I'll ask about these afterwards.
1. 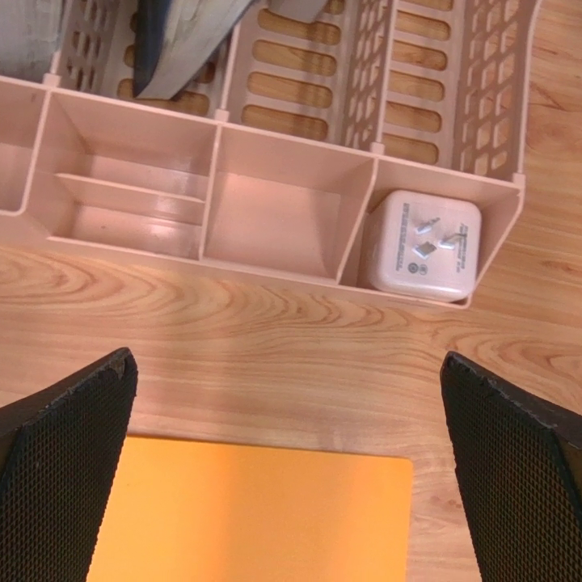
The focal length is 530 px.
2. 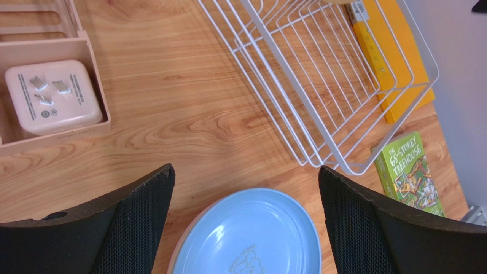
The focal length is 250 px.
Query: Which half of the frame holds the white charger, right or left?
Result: Left.
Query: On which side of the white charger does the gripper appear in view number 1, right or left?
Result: Left.
